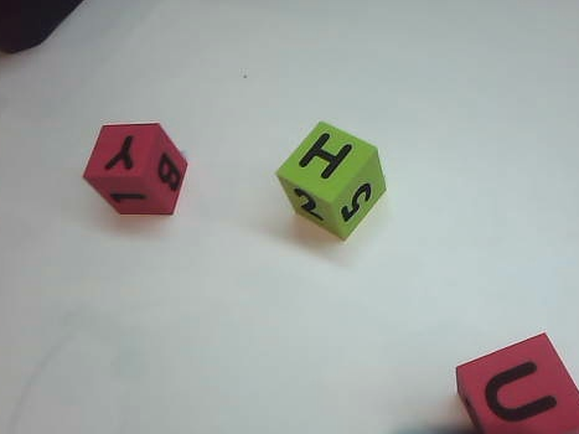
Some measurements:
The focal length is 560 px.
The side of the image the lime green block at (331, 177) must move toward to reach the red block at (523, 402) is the right.
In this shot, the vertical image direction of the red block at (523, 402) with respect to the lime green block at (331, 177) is down.
